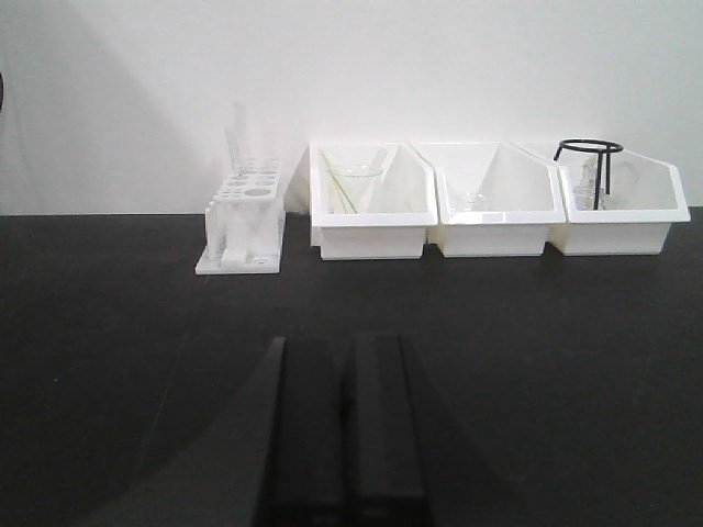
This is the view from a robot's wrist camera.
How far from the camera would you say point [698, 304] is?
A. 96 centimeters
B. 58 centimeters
B.
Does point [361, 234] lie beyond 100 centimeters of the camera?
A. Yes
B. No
B.
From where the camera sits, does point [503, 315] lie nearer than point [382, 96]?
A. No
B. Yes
B.
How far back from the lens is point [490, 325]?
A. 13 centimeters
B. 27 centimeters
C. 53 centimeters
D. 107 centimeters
C.
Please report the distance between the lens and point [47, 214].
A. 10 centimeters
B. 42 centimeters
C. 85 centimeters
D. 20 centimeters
C.
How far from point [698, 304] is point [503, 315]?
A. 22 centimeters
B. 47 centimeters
A.
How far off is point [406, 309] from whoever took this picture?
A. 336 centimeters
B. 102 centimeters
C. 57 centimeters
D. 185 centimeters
C.
